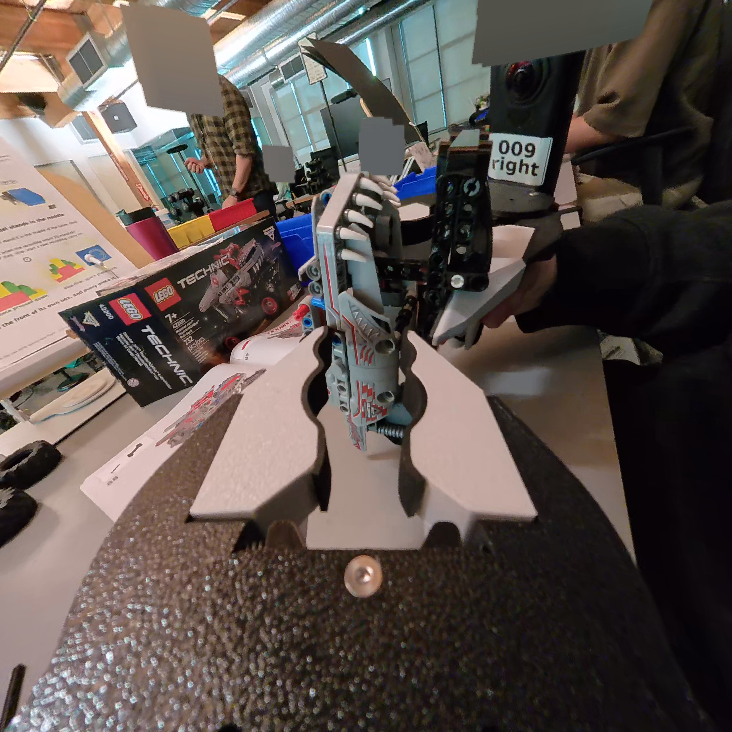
The open instruction booklet seen at x=190, y=416 — depth? No need to be exact. approximately 0.34 m
Between the lego model seen at x=356, y=317 and the bench seen at x=526, y=380, what's closest to the camera? the lego model
Quick one: point x=597, y=621 nearer the lens than point x=528, y=343? yes
